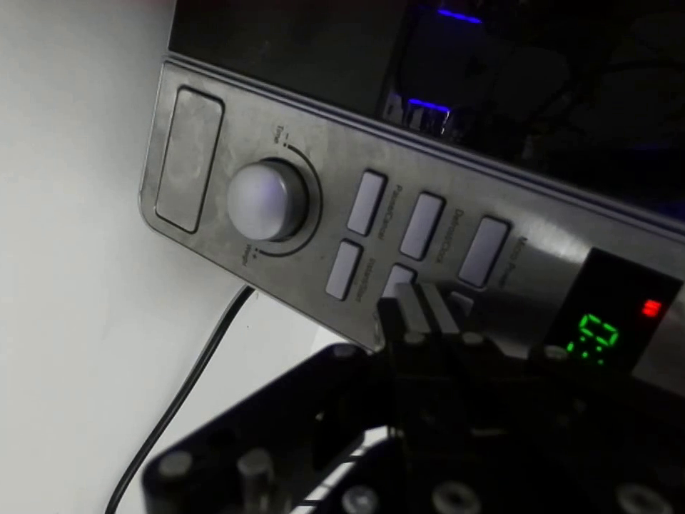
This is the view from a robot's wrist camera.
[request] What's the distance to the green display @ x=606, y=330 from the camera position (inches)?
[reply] 5.8
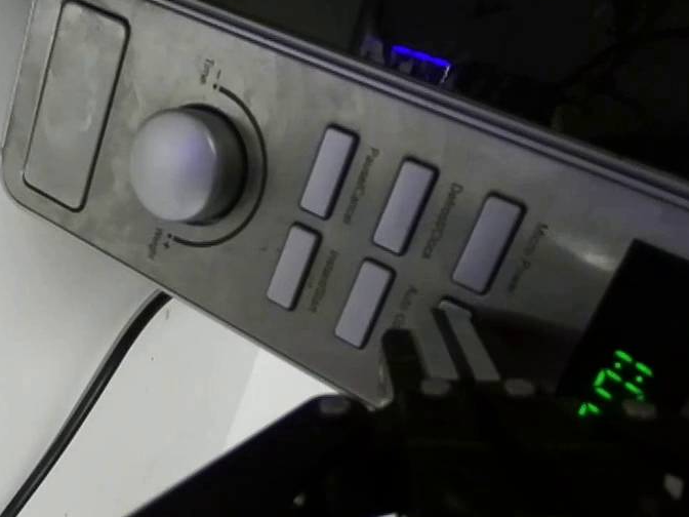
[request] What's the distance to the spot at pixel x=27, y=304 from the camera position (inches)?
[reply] 11.1
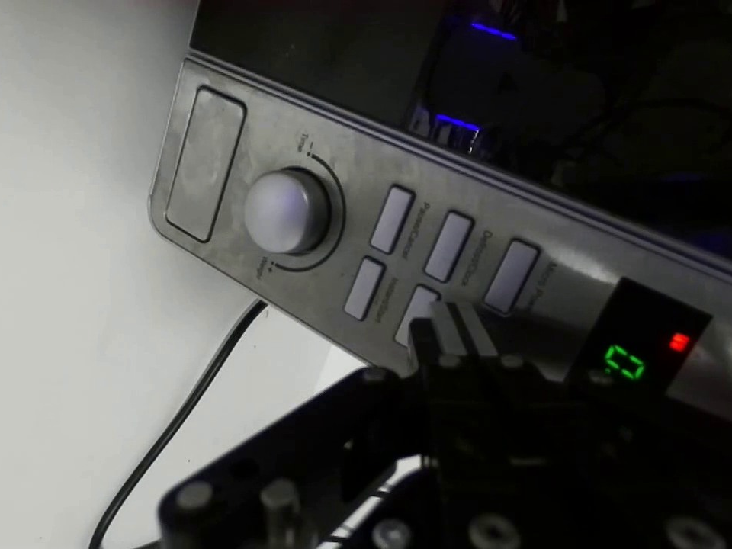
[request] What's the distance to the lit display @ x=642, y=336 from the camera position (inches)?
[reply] 5.9
